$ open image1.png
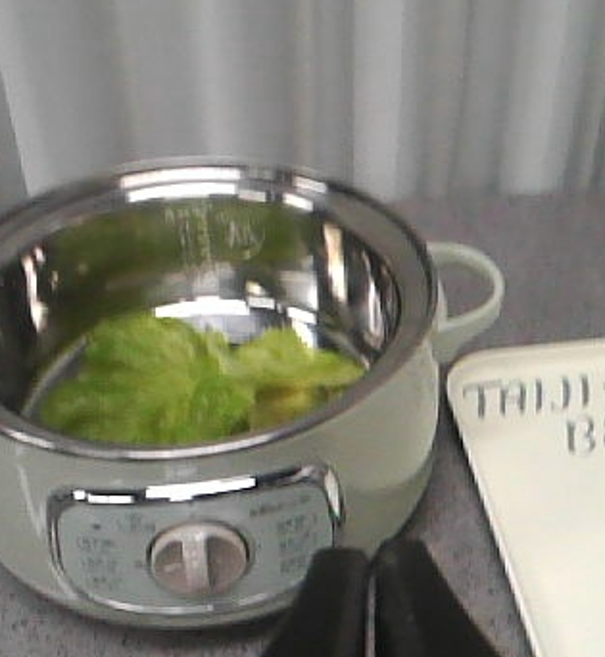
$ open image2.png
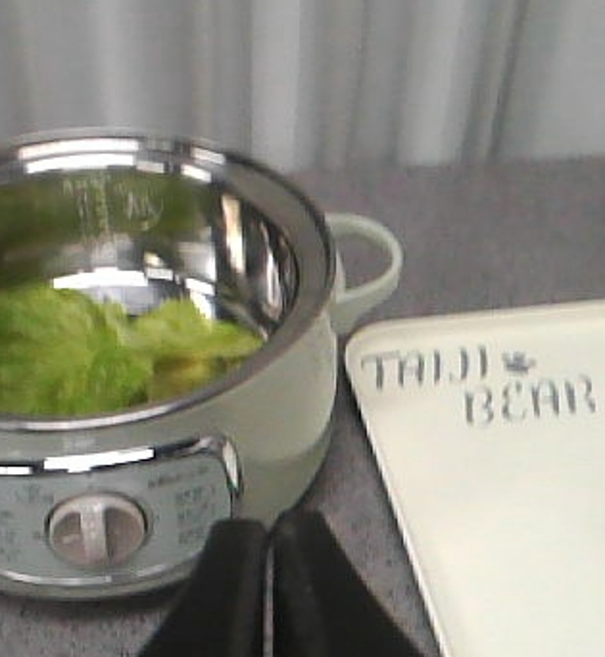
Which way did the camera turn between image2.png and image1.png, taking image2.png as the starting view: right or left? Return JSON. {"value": "left"}
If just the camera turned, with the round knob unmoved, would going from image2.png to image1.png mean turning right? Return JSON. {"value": "no"}
